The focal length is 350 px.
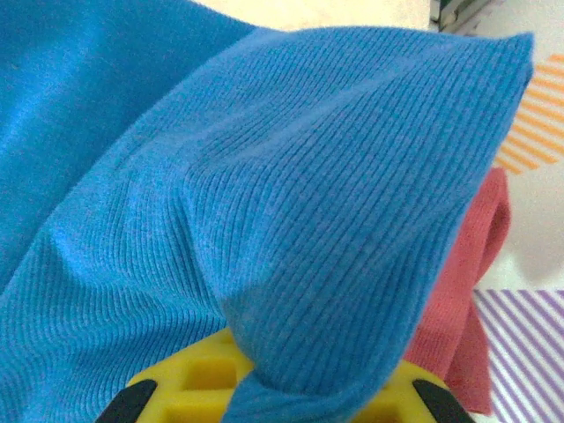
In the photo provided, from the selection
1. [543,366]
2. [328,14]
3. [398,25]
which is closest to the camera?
[543,366]

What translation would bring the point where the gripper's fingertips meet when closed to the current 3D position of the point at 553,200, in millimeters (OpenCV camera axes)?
(188, -43, 142)

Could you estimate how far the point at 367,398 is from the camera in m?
0.057

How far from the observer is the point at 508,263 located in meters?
0.254

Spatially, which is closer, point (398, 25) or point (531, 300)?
point (531, 300)

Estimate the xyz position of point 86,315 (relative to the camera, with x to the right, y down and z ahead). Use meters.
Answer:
(-0.066, 0.036, 0.118)

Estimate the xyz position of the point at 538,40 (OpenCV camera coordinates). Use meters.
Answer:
(0.211, -0.140, 0.278)

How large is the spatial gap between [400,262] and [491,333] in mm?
243

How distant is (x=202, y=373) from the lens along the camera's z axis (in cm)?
6.9

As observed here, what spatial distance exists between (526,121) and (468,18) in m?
0.147

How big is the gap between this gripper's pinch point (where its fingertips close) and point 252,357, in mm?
24

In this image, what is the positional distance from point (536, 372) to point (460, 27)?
0.321 meters

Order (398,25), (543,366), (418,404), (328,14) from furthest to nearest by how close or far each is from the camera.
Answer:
(398,25) → (328,14) → (543,366) → (418,404)

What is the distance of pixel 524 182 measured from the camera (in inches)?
10.15

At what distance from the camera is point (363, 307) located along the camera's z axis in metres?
0.062

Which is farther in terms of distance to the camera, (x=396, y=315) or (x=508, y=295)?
(x=508, y=295)

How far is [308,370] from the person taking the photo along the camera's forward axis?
60 millimetres

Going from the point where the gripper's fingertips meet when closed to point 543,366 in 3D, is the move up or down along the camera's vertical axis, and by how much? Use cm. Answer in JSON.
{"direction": "down", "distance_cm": 6.1}

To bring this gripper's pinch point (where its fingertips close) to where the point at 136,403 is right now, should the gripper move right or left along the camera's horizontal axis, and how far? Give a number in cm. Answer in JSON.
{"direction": "left", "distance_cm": 2.5}

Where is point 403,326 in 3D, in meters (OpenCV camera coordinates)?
(0.022, 0.020, 0.061)

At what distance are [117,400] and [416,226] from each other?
0.201ft

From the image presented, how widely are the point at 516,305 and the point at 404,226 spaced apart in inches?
9.21

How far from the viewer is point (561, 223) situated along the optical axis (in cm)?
22.6

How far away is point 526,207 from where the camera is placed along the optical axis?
0.827 feet

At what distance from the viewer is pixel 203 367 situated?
0.227 feet

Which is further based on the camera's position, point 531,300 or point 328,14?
point 328,14

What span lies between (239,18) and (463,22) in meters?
0.247
